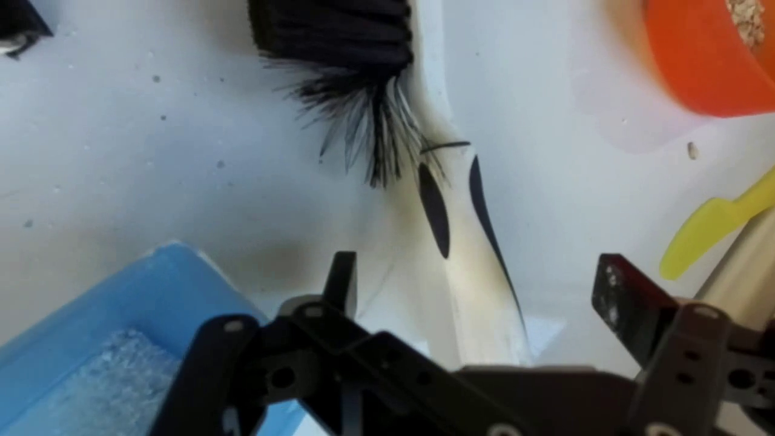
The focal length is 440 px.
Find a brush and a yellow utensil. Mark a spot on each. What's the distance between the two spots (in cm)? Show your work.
Brush: at (364, 43), depth ≈ 16.0 cm
Yellow utensil: at (722, 214), depth ≈ 26.9 cm
Offset across the image ≈ 21.9 cm
Depth offset = 26.9 − 16.0 = 10.9 cm
Total distance = √(offset across the image² + depth offset²) = √(21.9² + 10.9²) = 24.5 cm
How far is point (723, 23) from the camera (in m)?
0.21
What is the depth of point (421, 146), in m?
0.17
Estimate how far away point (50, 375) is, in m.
0.13
